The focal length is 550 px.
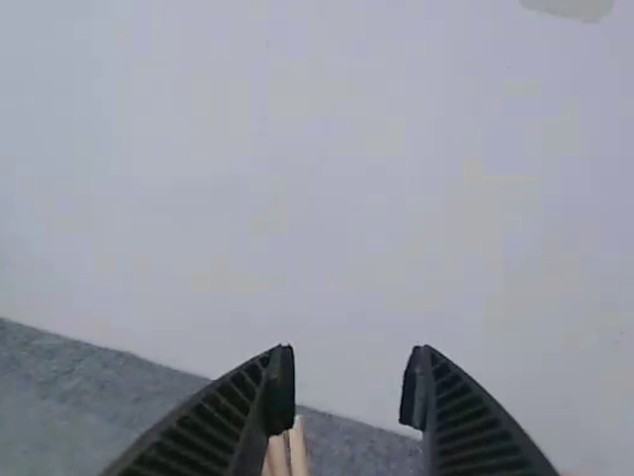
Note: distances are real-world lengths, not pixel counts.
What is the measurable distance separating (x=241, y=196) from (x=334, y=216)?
0.079 meters

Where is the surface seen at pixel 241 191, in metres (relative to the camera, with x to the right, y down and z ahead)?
(-0.062, -0.038, 0.453)

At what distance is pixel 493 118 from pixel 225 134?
0.203m

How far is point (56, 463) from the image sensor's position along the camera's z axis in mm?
413

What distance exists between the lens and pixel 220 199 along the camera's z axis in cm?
46.1

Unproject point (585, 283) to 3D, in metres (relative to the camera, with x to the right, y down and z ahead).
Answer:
(0.200, 0.033, 0.400)

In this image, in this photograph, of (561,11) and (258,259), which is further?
(258,259)

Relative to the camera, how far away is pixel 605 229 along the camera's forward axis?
0.383m

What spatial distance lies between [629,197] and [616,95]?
71mm

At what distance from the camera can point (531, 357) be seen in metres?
0.434

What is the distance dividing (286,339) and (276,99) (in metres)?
0.212

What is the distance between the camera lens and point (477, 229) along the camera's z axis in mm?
409

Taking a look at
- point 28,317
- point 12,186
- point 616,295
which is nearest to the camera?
point 616,295

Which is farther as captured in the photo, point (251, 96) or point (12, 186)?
point (12, 186)

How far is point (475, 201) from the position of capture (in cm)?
40.2

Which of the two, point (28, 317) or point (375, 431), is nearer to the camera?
point (375, 431)

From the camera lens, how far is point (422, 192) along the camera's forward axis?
411 mm

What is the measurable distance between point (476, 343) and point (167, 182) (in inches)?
11.46

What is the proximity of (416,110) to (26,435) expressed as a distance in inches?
15.33

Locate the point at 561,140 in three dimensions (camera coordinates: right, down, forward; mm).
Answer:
(167, -66, 371)

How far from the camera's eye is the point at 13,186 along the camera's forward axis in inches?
20.38

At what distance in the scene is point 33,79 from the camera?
47.0 centimetres

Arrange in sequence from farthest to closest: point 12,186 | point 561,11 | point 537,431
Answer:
point 12,186
point 537,431
point 561,11
